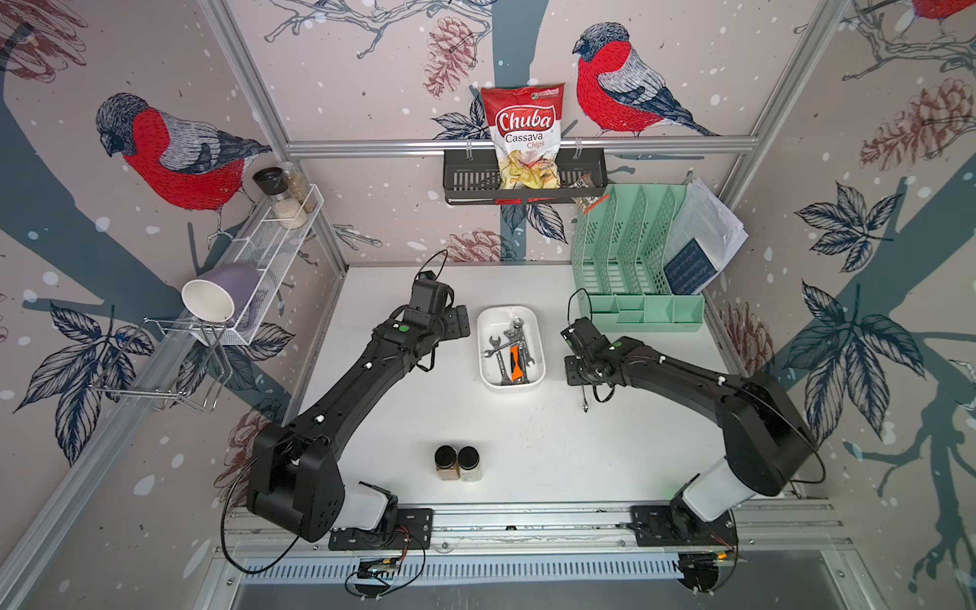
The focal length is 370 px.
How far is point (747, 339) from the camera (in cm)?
102.5
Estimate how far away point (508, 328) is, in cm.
106.7
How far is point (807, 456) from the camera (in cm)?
46.9
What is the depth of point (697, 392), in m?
0.512
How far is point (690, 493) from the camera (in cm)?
63.3
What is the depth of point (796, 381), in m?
0.858
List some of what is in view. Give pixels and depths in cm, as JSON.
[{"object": "long silver combination wrench", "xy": [505, 382], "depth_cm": 96.2}, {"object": "white plastic storage box", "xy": [511, 341], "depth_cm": 102.5}, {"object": "small silver open-end wrench", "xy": [490, 353], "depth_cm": 100.5}, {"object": "white spice jar black lid", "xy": [469, 462], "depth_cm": 73.2}, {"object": "orange handled adjustable wrench", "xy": [517, 372], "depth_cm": 96.7}, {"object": "dark blue notebook", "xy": [692, 267], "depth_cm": 104.0}]
